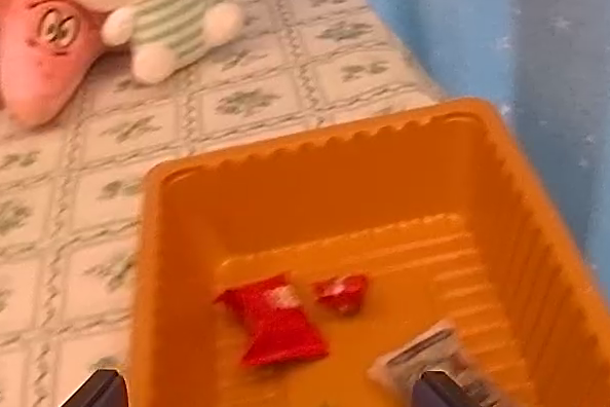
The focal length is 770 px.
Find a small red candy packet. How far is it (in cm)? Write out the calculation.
Pixel: (268, 306)
Opposite edges: (256, 281), (288, 363)
Apparent size = sqrt((288 - 256)^2 + (363 - 281)^2) = 88 px
Actual size ≈ 5.0 cm
Depth = focal length * actual size / apparent size = 770 * 5.0 / 88 = 43.8 cm
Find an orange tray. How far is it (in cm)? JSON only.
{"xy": [433, 204], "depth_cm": 46.9}
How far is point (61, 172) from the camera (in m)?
0.604
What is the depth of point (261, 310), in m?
0.409
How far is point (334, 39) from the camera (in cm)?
68.8
